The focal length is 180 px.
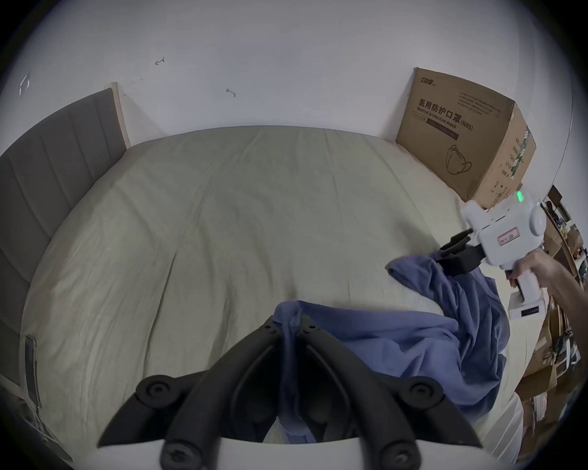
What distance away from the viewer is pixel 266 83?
629mm

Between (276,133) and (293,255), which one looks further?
(276,133)

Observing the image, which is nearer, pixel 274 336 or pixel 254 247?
pixel 274 336

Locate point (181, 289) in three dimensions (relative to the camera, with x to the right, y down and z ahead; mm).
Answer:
(-152, 73, 211)

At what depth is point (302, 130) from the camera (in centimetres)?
73.1

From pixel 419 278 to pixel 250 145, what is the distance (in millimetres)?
591

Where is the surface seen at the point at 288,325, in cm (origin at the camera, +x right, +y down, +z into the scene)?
(-0.3, 5.2, 9.7)

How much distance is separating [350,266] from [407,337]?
5.25 inches

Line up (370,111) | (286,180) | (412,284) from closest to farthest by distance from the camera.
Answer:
(412,284) → (286,180) → (370,111)

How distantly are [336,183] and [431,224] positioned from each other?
0.259 metres

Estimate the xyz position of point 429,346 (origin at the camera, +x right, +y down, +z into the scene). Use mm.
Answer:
(177, 145, 167)

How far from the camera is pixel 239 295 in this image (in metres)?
0.219

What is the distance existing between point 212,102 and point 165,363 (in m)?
0.933

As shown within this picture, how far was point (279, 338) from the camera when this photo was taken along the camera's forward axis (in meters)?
0.083

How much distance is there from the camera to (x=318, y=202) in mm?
366

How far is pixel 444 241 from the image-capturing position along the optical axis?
0.333 m

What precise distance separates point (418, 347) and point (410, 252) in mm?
179

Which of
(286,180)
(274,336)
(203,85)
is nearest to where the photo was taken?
(274,336)

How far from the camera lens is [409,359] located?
16.0 cm

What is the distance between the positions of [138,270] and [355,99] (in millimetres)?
1054

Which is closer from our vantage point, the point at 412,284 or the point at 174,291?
the point at 174,291

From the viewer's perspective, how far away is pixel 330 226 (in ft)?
1.052

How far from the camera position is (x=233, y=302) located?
0.211 m
